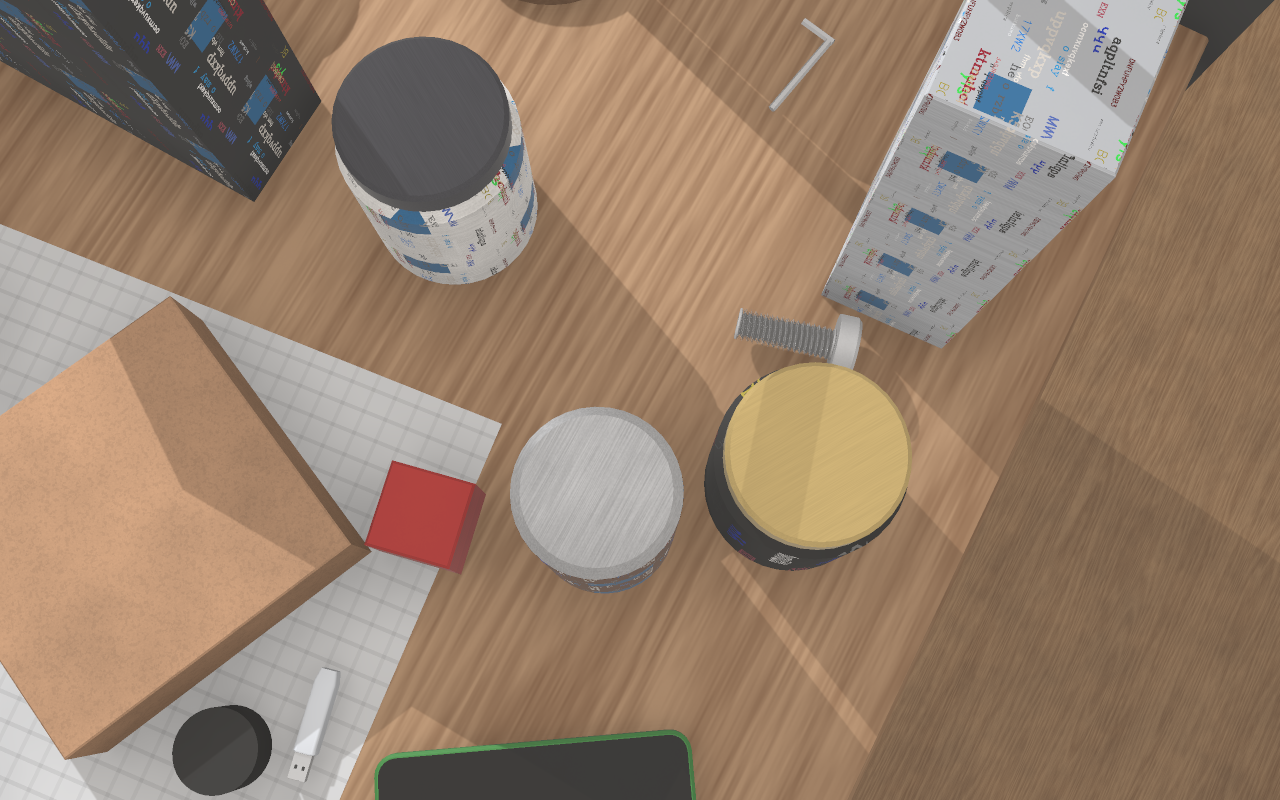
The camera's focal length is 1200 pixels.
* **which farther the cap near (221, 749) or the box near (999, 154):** The cap
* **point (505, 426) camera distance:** 22.9 inches
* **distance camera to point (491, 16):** 24.6 inches
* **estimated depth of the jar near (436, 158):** 19.3 inches
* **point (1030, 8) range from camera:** 15.2 inches
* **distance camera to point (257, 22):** 20.6 inches
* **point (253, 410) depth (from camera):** 21.2 inches
